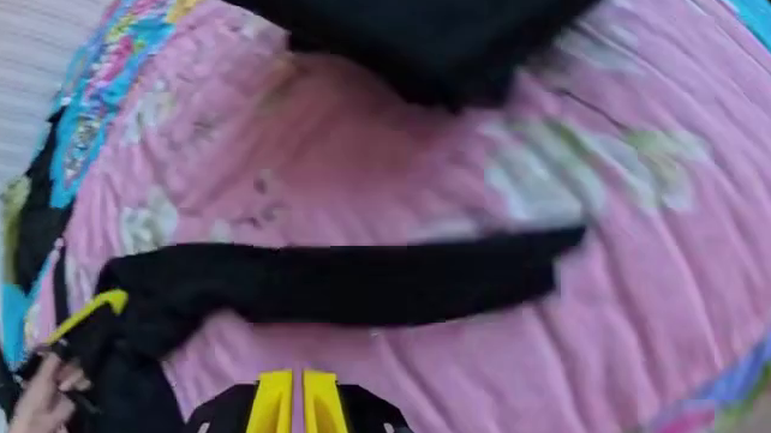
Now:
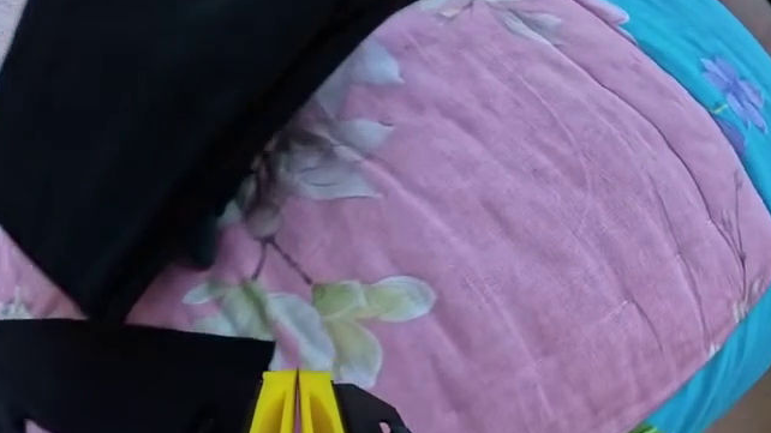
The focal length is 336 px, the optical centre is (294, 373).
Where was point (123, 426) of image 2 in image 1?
[361, 282]
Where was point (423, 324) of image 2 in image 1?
[704, 166]
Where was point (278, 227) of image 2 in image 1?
[567, 81]
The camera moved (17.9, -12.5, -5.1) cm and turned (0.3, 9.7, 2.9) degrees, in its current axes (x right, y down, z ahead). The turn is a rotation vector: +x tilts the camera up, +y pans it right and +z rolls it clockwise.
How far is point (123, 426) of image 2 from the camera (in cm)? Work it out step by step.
Match in image 1: (361, 282)
Lens distortion: too large to triangulate
Depth: about 31.3 cm
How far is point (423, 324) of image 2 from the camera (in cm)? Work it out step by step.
Match in image 1: (704, 166)
Lens distortion: too large to triangulate
Depth: about 18.2 cm
